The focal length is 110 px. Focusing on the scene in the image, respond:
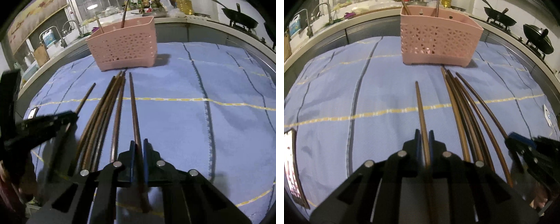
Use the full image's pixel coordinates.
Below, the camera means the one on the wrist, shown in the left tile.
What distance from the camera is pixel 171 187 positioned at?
5.4 cm

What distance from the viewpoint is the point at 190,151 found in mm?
109

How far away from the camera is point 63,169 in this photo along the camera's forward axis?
4.90 inches

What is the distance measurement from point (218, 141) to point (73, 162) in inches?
7.98

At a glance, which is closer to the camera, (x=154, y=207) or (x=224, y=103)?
(x=154, y=207)

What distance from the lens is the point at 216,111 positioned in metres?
0.13

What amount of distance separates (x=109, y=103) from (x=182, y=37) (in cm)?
84.7

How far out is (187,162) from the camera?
103 mm

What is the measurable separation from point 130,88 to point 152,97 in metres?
0.05

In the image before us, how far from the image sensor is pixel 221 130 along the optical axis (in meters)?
0.11

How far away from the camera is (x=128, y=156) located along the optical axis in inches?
3.61

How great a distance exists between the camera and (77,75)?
291mm

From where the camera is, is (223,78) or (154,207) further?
(223,78)

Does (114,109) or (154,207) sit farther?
(114,109)

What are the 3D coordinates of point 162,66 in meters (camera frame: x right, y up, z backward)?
(0.053, 0.116, -0.213)

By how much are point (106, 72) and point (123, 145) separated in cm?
20.2

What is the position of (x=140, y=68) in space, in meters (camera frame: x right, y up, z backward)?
(0.002, 0.115, -0.226)
